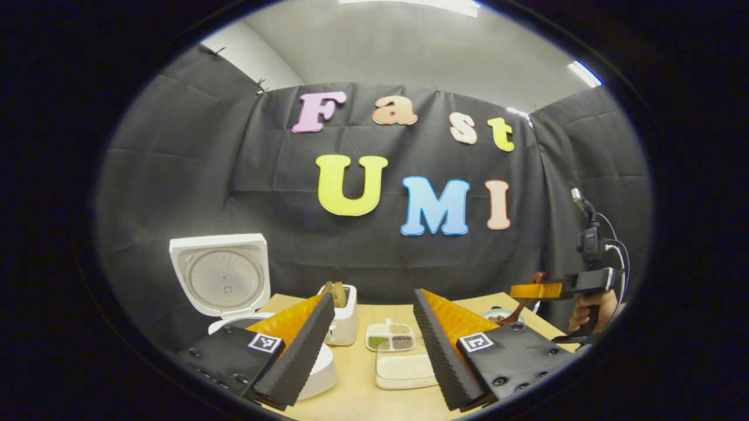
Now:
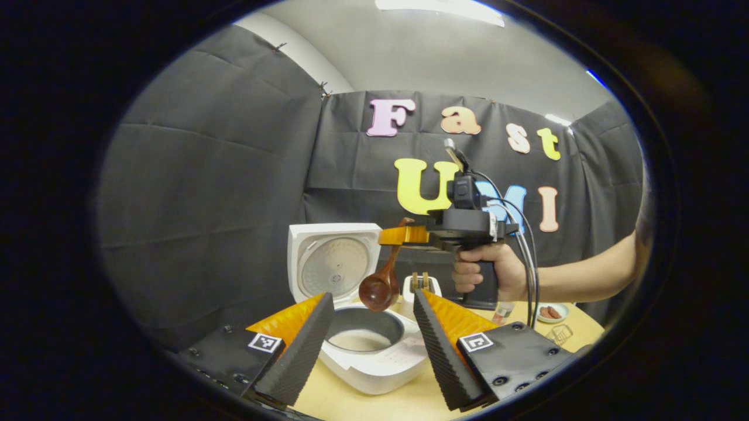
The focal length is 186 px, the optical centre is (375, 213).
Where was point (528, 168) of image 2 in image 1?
[474, 161]
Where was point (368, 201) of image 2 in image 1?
[289, 203]
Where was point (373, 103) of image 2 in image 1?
[303, 97]
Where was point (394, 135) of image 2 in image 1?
[320, 130]
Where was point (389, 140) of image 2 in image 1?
[314, 136]
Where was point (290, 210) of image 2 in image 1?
[214, 215]
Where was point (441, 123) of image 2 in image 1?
[373, 114]
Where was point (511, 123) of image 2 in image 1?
[456, 112]
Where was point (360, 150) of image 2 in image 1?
[283, 149]
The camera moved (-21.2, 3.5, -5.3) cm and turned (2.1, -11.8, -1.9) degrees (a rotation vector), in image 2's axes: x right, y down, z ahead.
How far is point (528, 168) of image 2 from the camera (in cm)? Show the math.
In image 1: (474, 161)
Lens distortion: too large to triangulate
Depth by eye ≈ 86.0 cm
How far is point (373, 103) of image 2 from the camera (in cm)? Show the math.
In image 1: (303, 97)
Lens distortion: too large to triangulate
Depth by eye ≈ 103.4 cm
